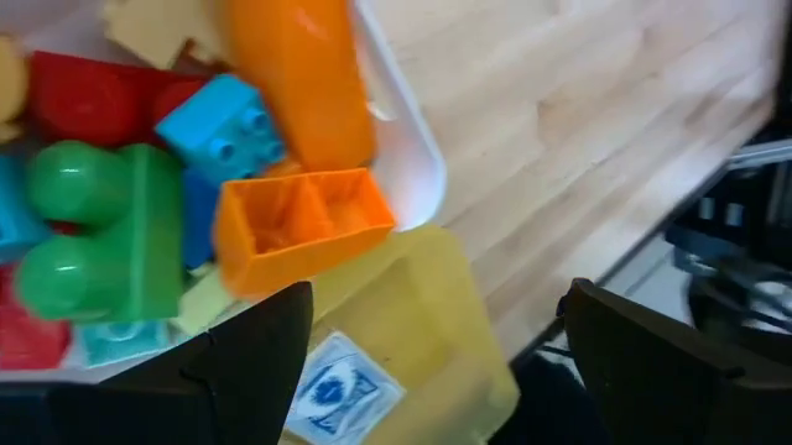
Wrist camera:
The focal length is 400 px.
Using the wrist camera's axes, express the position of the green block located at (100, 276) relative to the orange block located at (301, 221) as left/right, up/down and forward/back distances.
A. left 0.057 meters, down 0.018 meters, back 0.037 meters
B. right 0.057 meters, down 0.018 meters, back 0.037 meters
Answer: A
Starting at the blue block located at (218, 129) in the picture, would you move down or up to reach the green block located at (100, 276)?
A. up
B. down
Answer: B
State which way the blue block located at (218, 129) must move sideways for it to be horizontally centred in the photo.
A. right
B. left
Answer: A
